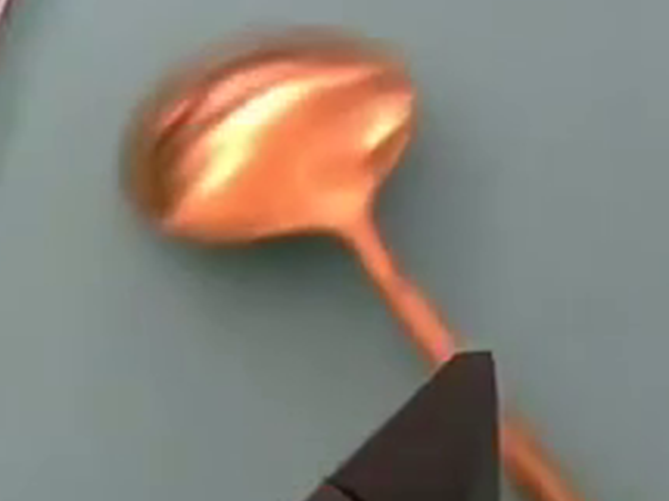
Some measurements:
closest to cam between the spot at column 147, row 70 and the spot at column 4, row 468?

spot at column 4, row 468

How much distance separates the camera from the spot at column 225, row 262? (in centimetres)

18.0

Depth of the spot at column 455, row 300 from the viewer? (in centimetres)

17.3

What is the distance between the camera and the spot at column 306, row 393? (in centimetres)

16.9

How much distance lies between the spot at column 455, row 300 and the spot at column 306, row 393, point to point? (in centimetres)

3.0

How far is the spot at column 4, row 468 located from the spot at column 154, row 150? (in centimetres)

5.6

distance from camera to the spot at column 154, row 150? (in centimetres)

17.4

